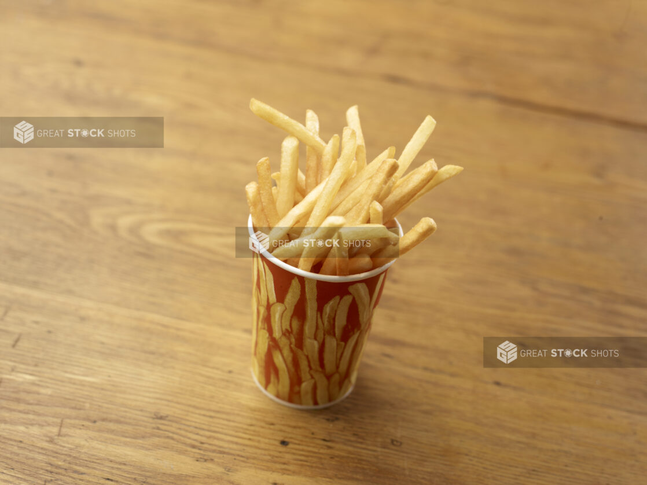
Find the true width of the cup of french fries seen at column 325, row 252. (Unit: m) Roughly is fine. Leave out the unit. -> 0.08
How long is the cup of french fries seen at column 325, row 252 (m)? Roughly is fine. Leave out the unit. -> 0.17
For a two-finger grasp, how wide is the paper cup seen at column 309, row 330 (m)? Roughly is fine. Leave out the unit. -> 0.08
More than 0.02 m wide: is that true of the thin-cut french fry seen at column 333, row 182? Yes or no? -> no
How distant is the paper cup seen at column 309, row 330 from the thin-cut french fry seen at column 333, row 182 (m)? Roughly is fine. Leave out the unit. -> 0.09
